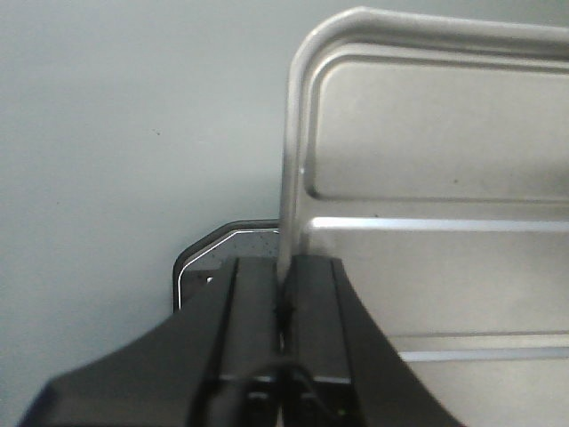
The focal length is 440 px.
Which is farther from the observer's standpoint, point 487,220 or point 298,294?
point 487,220

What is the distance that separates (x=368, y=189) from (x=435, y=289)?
0.04m

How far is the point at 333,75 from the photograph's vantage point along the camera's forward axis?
0.387ft

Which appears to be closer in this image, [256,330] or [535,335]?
[256,330]

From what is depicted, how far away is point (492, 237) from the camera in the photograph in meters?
0.13

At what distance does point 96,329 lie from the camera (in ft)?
2.92

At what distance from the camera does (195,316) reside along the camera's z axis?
0.09 meters

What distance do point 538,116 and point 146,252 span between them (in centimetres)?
86.9

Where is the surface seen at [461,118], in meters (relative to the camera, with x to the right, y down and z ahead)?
(0.052, -0.020, 0.121)

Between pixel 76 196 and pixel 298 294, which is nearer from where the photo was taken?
pixel 298 294

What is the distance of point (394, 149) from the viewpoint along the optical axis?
0.387 ft

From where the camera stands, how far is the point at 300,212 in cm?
12.1

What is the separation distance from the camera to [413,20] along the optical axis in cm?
11.2

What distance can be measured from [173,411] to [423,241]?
0.09 meters

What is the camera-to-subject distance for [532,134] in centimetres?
12.8

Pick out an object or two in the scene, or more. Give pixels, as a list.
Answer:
- dark panel [213,253]

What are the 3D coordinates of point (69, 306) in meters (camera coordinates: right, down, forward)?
(-0.413, 0.230, 0.890)

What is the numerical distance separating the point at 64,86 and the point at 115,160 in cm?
18.0
